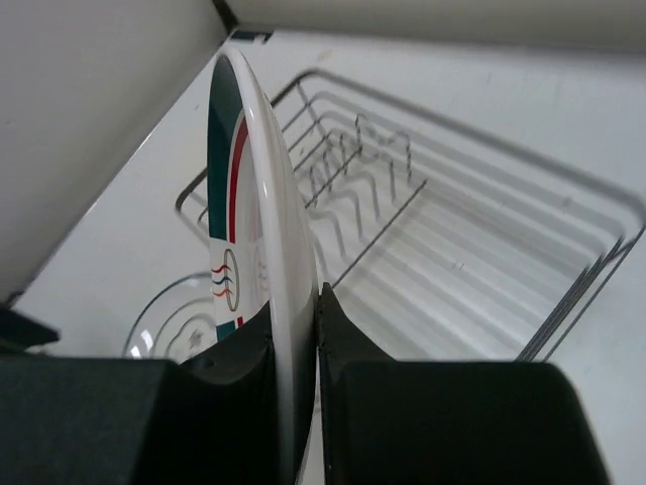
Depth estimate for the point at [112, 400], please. The camera is 3 centimetres from the point at [112, 400].
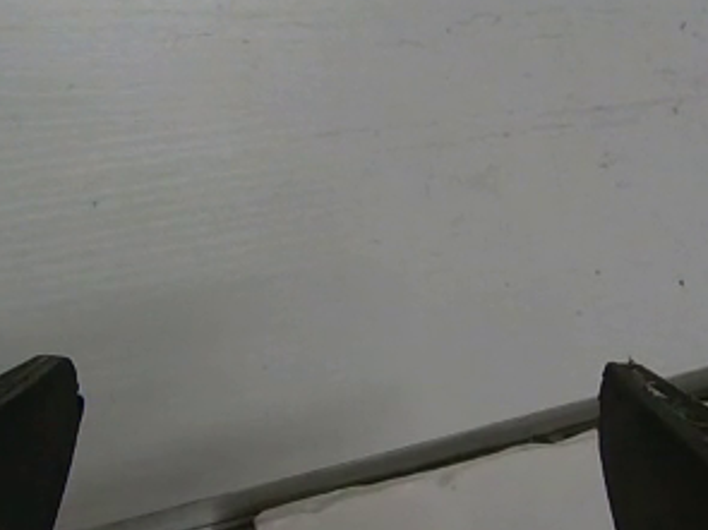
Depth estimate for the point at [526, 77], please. The camera is 26 centimetres from the point at [526, 77].
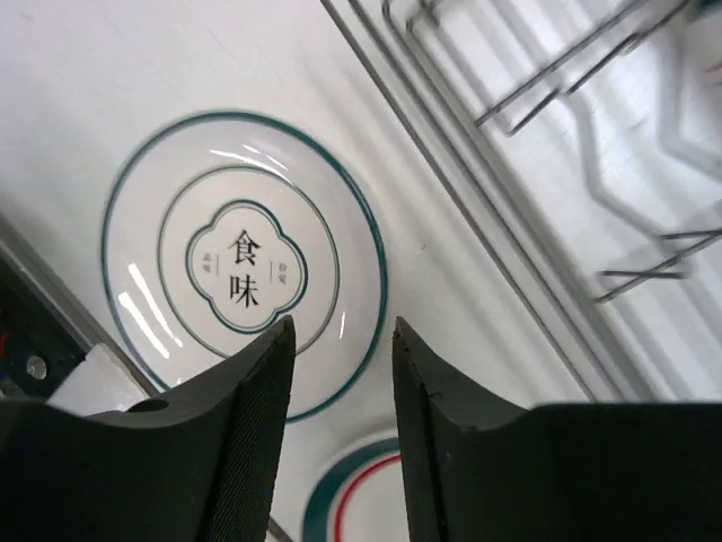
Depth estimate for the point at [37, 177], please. The camera is 33 centimetres from the point at [37, 177].
